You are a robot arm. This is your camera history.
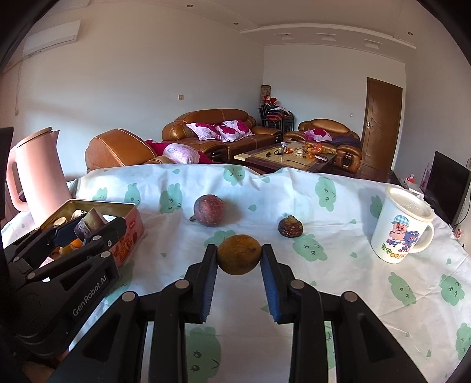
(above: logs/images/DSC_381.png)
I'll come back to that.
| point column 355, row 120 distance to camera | 3.11 metres |
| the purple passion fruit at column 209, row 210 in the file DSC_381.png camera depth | 0.26 metres |
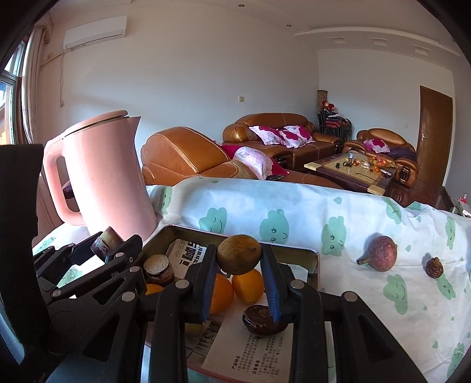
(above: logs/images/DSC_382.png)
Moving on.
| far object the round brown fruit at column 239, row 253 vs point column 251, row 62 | point column 251, row 62 |
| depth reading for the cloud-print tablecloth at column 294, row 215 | 0.25 metres |
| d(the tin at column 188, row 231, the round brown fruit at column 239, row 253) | 0.14 metres |
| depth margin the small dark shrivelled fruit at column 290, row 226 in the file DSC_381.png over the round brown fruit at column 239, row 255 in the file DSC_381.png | 0.15 metres |
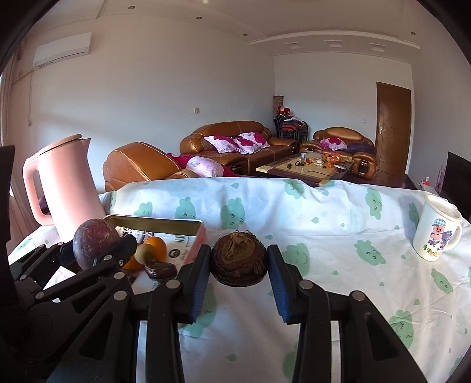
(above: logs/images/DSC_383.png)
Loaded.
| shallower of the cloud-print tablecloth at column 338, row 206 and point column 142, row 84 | the cloud-print tablecloth at column 338, row 206 |
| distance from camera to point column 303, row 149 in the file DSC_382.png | 2.37 metres |
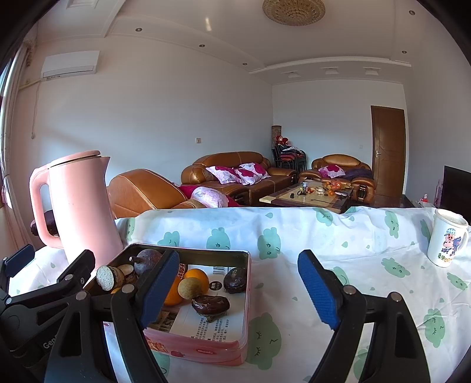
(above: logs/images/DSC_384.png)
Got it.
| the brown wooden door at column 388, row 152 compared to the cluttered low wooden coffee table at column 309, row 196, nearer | the cluttered low wooden coffee table |
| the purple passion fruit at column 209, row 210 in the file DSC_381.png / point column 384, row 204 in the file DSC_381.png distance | 0.27 metres |
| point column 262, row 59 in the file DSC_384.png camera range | 2.89 metres |
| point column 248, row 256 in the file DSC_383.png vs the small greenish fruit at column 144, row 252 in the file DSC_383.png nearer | point column 248, row 256 in the file DSC_383.png |
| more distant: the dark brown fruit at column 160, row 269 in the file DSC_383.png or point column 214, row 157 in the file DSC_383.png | point column 214, row 157 in the file DSC_383.png |
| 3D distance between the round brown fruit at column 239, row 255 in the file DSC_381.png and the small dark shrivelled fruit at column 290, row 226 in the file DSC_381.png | 0.17 metres |
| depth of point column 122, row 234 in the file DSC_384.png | 0.35 metres |
